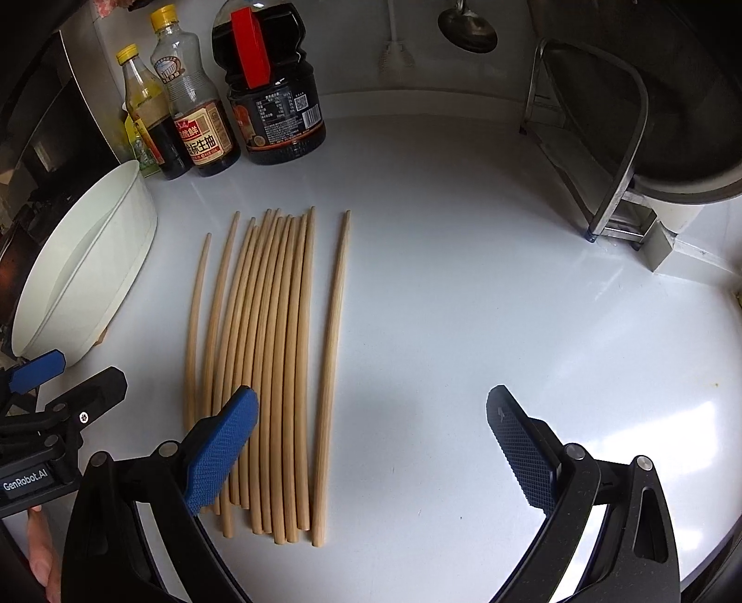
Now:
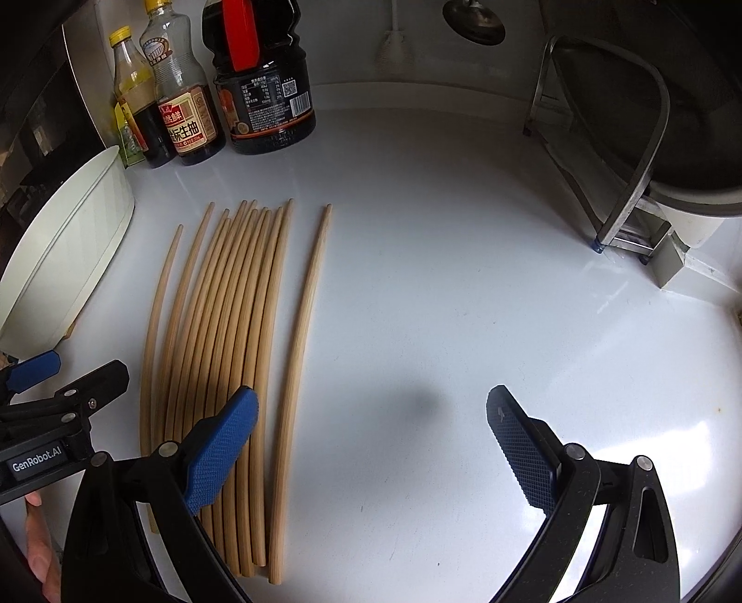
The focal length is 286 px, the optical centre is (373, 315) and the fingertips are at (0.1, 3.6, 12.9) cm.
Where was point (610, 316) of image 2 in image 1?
[604, 301]
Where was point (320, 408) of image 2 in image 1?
[352, 401]
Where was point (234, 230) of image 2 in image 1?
[263, 237]
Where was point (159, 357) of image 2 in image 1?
[202, 357]
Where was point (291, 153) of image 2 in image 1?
[305, 162]
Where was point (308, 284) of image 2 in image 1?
[336, 284]
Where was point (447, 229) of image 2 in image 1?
[453, 229]
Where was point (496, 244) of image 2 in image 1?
[497, 240]
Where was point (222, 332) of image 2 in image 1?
[261, 331]
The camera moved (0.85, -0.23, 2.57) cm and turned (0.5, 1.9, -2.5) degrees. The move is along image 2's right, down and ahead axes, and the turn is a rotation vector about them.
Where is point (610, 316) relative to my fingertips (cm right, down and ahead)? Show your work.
In image 1: (604, 301)
Lens distortion: large, but it has little effect on this depth
Corrected for the turn = (604, 301) rotated by (-0.5, -1.9, 2.5) degrees = (589, 313)
Disparity in x = 589 - 610 = -21 px
Pixels from centre = 589 - 373 = 216 px
Depth = (focal length · move right - pixels from centre · move ahead) / disparity = (286 · 0.85 - 216 · 2.57) / (-21) = (243.1 - 555.12) / (-21) = -312.02 / (-21) = 14.9 cm
Right of the camera ≈ 16.7 cm
Down from the camera ≈ 0.0 cm
Offset = (right, down, depth) - fingertips = (16.7, 0.0, 14.9) - (0.1, 3.6, 12.9) = (16.6, -3.6, 2.0) cm
Between the fingers? no
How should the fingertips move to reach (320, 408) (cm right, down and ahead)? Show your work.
In image 1: (352, 401)
Lens distortion: too large to triangulate
Estimated depth ≈ 13.3 cm
Right of the camera ≈ -2.6 cm
Down from the camera ≈ 4.5 cm
Offset = (right, down, depth) - fingertips = (-2.6, 4.5, 13.3) - (0.1, 3.6, 12.9) = (-2.7, 0.9, 0.4) cm
Between the fingers? maybe
